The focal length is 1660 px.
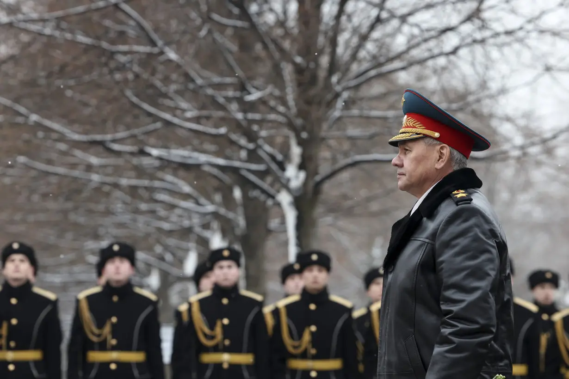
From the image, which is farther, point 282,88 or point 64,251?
point 64,251

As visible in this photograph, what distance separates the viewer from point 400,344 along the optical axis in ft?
21.0

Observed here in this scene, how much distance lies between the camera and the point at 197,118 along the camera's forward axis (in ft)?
73.7

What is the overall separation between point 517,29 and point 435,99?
19.0 ft

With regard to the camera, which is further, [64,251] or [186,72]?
[64,251]

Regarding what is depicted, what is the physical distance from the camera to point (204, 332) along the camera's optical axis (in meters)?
16.3

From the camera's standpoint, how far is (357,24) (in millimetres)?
21911

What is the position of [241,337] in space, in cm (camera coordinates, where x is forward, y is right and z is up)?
(1625, -42, -145)

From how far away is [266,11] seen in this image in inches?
897

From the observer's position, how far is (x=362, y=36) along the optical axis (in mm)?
21005

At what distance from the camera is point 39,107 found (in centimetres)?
2377

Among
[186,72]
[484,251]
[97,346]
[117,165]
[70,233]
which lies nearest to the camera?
[484,251]

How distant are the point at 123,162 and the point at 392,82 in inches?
200

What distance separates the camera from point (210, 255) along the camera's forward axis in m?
17.2

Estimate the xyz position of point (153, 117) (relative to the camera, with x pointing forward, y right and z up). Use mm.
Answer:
(20840, -1645, 908)

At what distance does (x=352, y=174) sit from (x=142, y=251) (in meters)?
8.05

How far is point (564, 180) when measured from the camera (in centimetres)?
3443

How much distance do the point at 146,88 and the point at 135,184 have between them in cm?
584

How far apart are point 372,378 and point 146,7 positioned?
6.60 meters

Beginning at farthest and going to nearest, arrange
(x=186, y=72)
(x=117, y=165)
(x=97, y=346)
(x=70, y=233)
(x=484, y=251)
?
(x=70, y=233) → (x=117, y=165) → (x=186, y=72) → (x=97, y=346) → (x=484, y=251)

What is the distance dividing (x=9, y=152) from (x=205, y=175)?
533 cm

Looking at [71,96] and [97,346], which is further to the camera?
[71,96]

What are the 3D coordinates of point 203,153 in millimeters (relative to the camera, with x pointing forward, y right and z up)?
(25236, -1226, 552)
